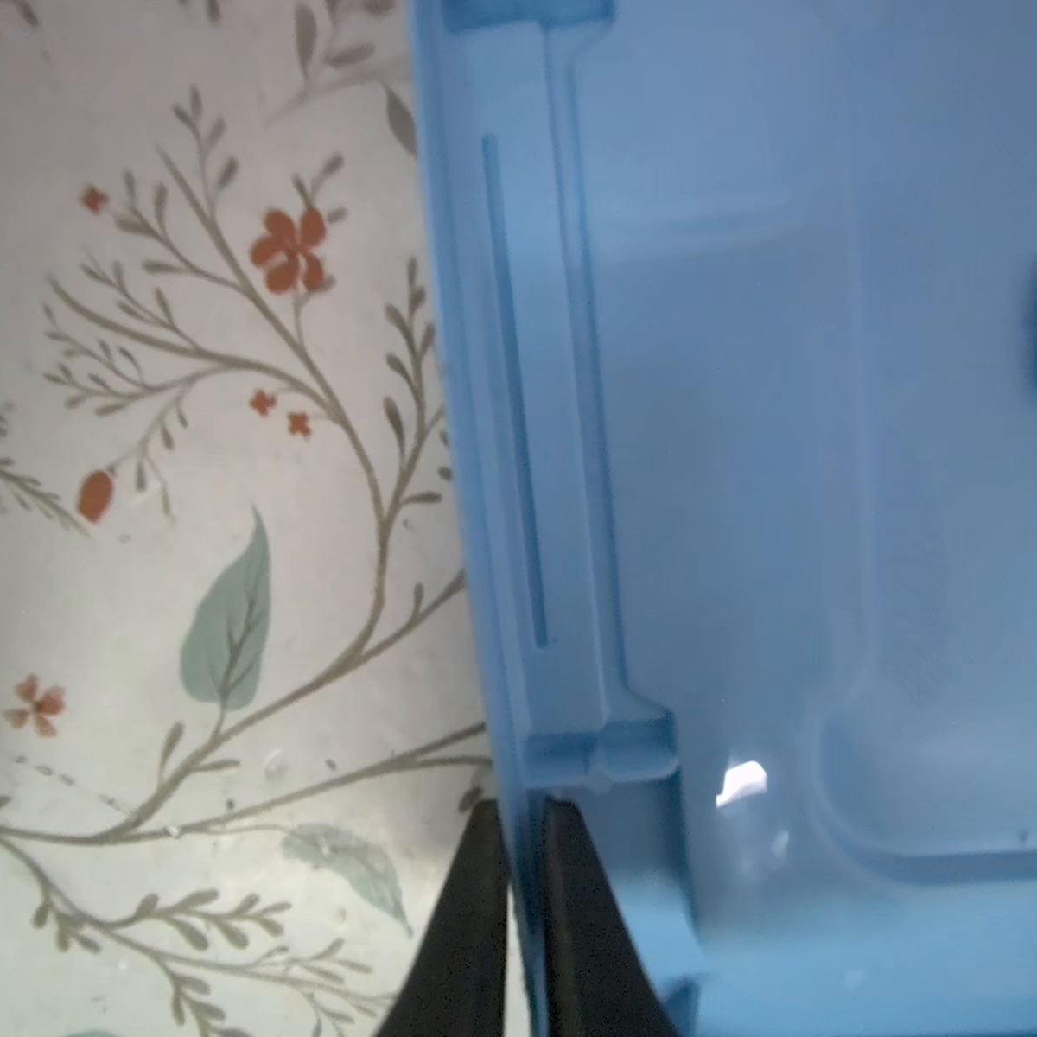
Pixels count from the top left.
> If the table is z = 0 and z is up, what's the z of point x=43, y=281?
0.0 centimetres
